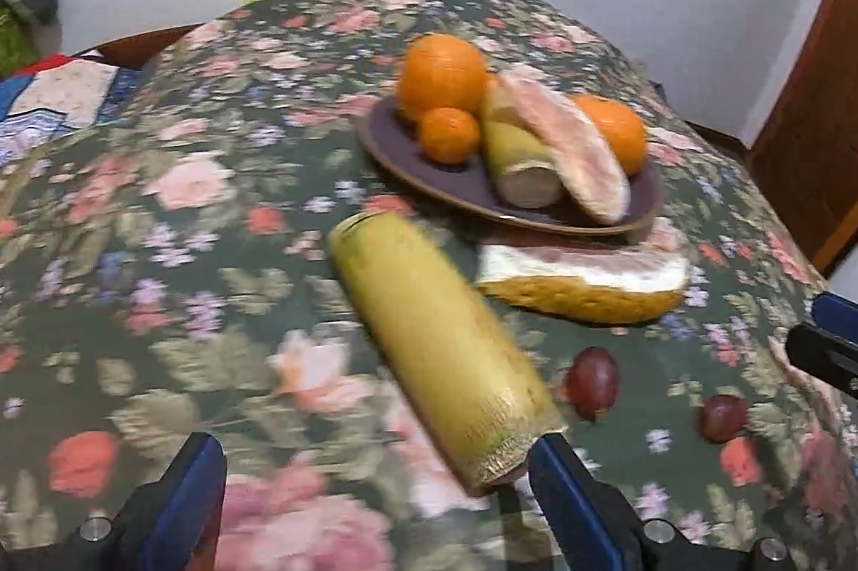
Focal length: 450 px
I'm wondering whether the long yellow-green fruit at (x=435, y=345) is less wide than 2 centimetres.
no
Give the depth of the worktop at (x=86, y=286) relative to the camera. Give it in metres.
approx. 0.166 metres
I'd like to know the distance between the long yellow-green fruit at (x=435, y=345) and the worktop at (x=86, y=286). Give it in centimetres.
approx. 15.0 centimetres
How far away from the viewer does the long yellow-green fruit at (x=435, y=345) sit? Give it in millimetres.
approx. 143 millimetres
